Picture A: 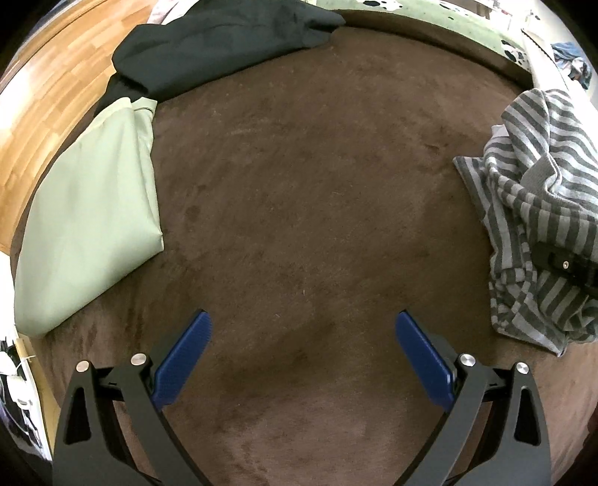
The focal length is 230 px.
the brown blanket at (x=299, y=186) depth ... 18 centimetres
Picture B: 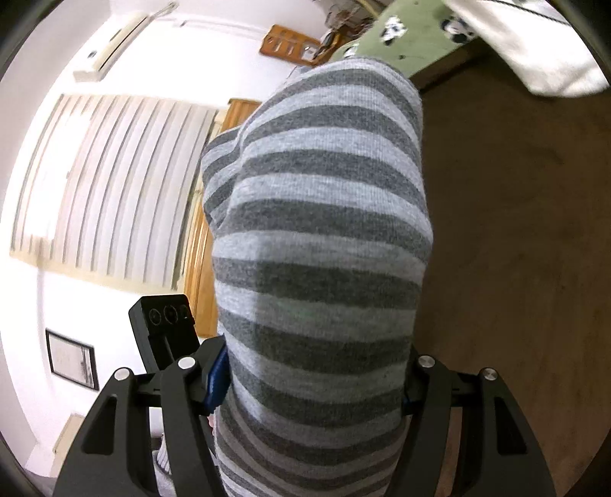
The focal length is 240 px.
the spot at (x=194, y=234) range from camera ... 112 centimetres
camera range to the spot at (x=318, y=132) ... 7 centimetres
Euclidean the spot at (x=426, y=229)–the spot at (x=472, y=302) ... 39 centimetres
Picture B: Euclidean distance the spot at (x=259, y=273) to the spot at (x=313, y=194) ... 3 centimetres
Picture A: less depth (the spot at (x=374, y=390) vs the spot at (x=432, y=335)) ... the spot at (x=432, y=335)
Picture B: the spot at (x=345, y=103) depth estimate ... 7 centimetres
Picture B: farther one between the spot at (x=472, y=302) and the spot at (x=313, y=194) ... the spot at (x=472, y=302)
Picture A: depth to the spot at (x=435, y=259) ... 16 centimetres
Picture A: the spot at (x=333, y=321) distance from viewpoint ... 14 centimetres
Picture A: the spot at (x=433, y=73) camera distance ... 26 centimetres
